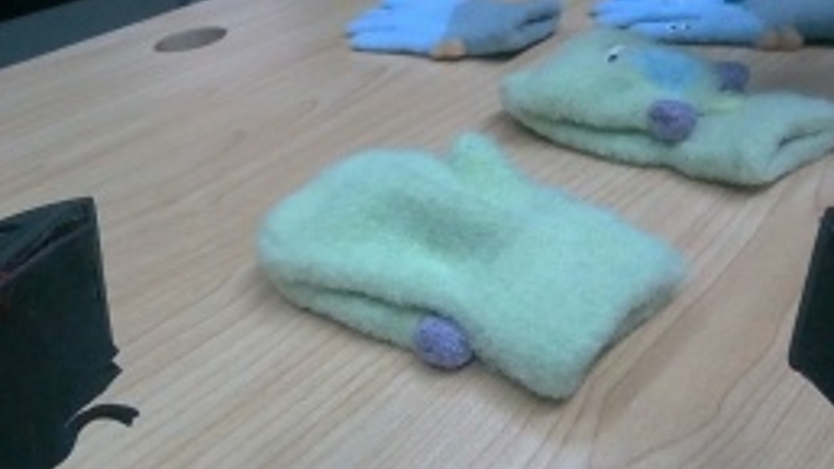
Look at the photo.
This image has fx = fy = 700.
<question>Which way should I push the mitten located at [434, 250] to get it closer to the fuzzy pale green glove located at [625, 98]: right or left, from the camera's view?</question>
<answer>right</answer>
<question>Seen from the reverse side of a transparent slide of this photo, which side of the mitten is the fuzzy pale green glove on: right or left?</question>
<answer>left</answer>
